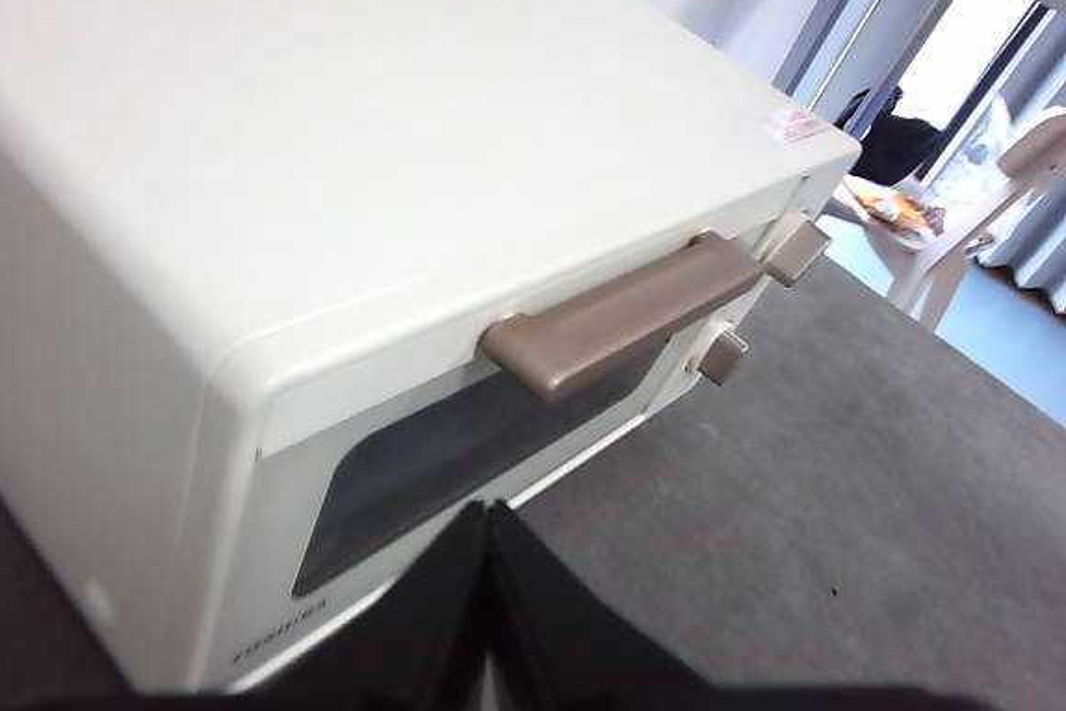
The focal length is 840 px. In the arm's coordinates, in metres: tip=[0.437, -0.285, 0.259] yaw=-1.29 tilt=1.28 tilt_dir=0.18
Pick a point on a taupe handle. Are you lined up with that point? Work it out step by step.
Taupe handle: at (556, 349)
Where the gripper would land if lowered straight down: (430, 690)
Gap right in the image ≈ 0.032 m
Gap up in the image ≈ 0.111 m
Image right, in the arm's axes = (cos(yaw), sin(yaw)) = (cos(-1.29), sin(-1.29)) = (0.277, -0.961)
Image up, in the arm's axes = (-sin(yaw), cos(yaw)) = (0.961, 0.277)
Move = gap right * image right + gap up * image up = 0.032 * (0.277, -0.961) + 0.111 * (0.961, 0.277) = (0.116, 0.000) m
New position = tip + move = (0.437, -0.285) + (0.116, 0.000) = (0.553, -0.285) m
Length of the move = sqrt(0.116^2 + 0.000^2) = 0.116 m
Lined up (within 0.02 m)? 0.116 >= 0.02, so no
